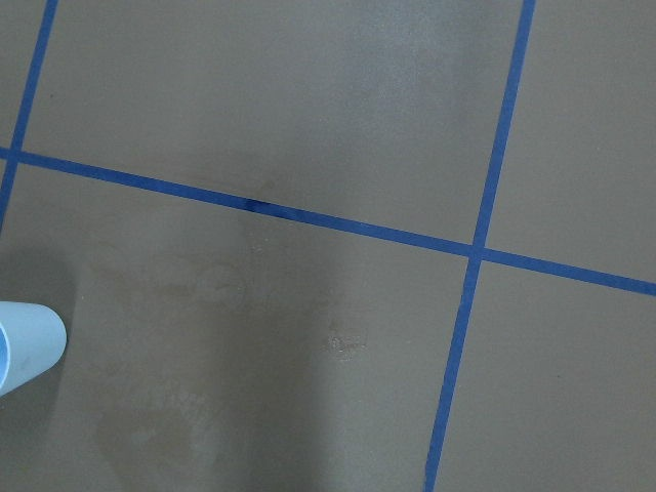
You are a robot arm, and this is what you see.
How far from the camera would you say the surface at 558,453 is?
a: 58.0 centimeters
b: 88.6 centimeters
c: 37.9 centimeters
c
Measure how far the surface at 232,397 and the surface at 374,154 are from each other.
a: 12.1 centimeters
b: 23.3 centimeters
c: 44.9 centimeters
b
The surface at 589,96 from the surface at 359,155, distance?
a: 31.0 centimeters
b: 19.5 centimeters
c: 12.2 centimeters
b
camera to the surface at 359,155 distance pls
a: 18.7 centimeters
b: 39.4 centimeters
b
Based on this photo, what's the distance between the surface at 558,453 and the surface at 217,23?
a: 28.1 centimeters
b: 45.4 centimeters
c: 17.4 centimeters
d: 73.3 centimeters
b
